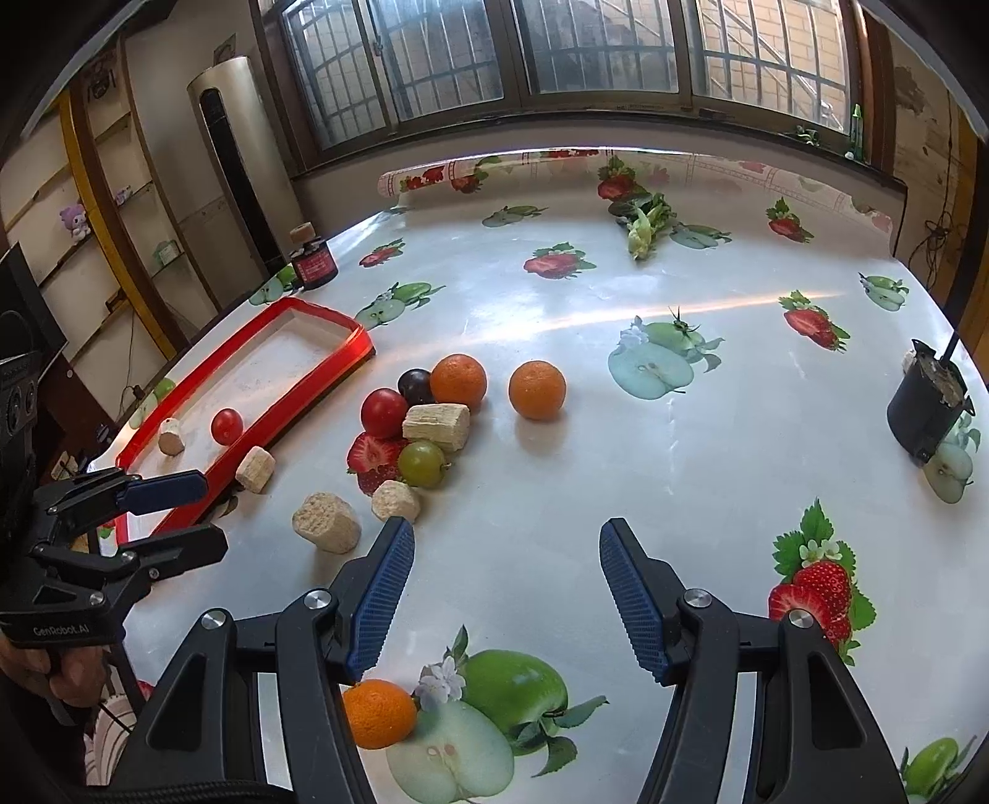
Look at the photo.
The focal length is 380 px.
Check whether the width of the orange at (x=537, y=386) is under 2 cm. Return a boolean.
false
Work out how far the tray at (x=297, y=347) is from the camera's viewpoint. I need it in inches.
13.9 in
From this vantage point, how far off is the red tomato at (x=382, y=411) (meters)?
0.231 m
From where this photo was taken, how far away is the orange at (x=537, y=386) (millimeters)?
217 mm
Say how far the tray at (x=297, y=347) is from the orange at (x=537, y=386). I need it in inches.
11.0 in
